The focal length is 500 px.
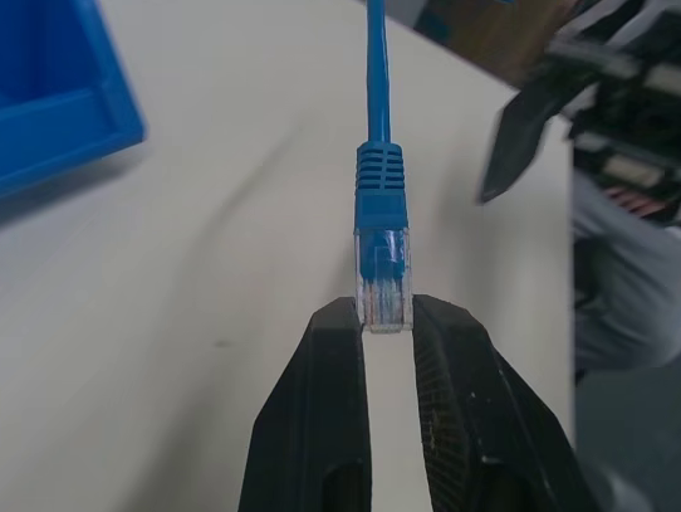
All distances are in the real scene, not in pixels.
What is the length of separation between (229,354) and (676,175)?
177mm

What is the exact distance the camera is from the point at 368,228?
0.331 ft

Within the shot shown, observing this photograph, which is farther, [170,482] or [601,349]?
[601,349]

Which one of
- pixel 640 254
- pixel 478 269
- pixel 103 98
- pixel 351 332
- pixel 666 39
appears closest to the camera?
pixel 351 332

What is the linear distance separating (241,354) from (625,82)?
0.171 meters

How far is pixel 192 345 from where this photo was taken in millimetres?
197

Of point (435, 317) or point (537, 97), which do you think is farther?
point (537, 97)

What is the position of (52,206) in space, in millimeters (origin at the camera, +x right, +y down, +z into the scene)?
(-127, -22, 217)

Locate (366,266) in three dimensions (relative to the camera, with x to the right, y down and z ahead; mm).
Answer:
(5, 2, 99)

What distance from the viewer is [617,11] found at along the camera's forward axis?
0.536 ft

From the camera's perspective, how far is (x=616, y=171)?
7.18 inches

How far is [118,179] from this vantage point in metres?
0.241

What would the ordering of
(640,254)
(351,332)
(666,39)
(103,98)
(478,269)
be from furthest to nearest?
(640,254), (478,269), (103,98), (666,39), (351,332)

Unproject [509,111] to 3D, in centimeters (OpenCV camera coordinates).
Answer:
(5.9, -5.0, 17.3)

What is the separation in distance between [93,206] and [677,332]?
925 millimetres

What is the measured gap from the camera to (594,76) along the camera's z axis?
16.7 centimetres

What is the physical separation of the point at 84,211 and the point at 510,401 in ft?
0.692

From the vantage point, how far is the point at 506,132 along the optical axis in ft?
0.547

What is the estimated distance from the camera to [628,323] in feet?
2.778

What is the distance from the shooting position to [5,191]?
7.26 inches

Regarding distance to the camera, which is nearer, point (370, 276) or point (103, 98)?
point (370, 276)

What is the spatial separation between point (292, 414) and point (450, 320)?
3.2 cm

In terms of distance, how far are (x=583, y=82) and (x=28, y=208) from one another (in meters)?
0.225
